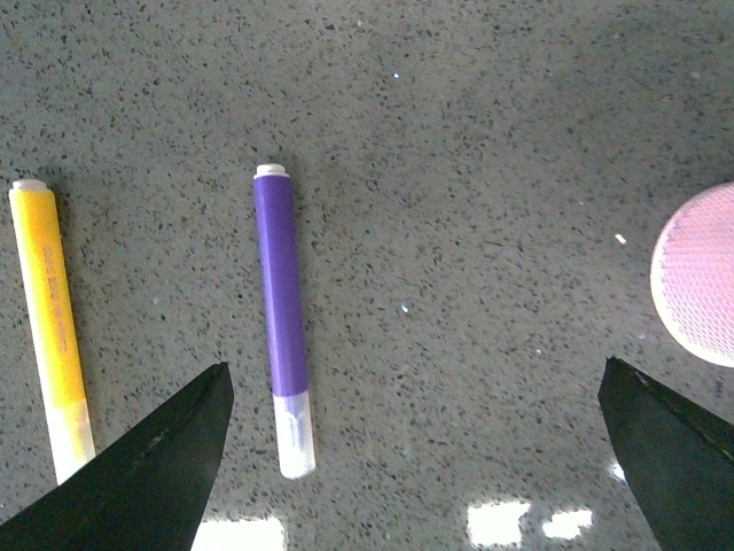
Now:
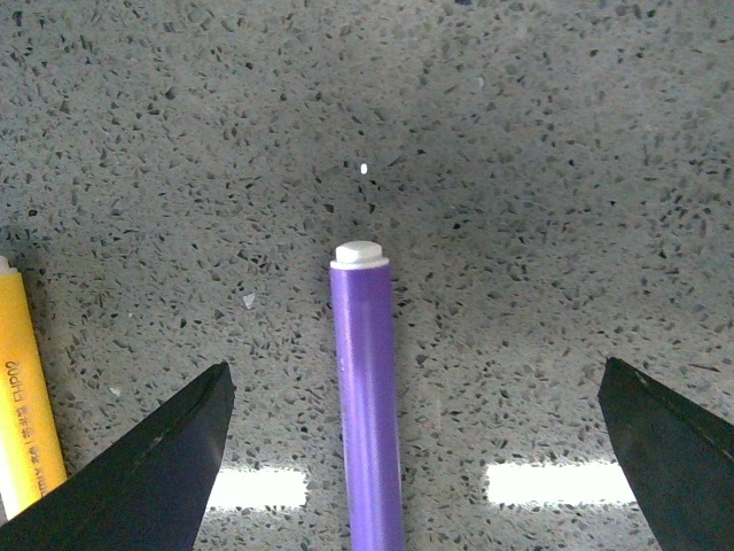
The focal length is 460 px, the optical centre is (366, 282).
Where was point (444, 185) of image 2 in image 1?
[324, 133]
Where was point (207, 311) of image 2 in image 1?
[176, 217]
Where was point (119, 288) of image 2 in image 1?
[119, 204]
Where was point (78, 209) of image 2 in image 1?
[94, 154]
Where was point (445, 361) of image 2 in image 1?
[330, 244]
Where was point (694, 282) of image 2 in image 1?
[480, 188]
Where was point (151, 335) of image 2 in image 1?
[139, 235]
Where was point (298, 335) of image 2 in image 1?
[235, 231]
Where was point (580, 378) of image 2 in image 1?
[417, 253]
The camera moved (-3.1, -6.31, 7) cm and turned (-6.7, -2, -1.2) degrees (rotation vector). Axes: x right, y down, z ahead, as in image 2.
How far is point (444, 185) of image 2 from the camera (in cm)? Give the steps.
In image 1: (324, 133)
Lens distortion: small
Corrected for the turn = (324, 133) rotated by (6.7, 2, 1.2) degrees = (342, 71)
Shift in y = 71 - 185 = -114 px
Pixels from centre = 71 - 282 = -211 px
Depth = (focal length * move down - pixels from centre * move ahead) / shift = (460 * (-6.31) - (-211) * 7) / (-114) = (-2902.6 - (-1477)) / (-114) = -1425.6 / (-114) = 12.5 cm
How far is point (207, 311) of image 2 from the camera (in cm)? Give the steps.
In image 1: (176, 217)
Lens distortion: small
Corrected for the turn = (176, 217) rotated by (6.7, 2, 1.2) degrees = (192, 158)
Shift in y = 158 - 311 = -153 px
Pixels from centre = 158 - 282 = -124 px
Depth = (focal length * move down - pixels from centre * move ahead) / shift = (460 * (-6.31) - (-124) * 7) / (-153) = (-2902.6 - (-868)) / (-153) = -2034.6 / (-153) = 13.3 cm
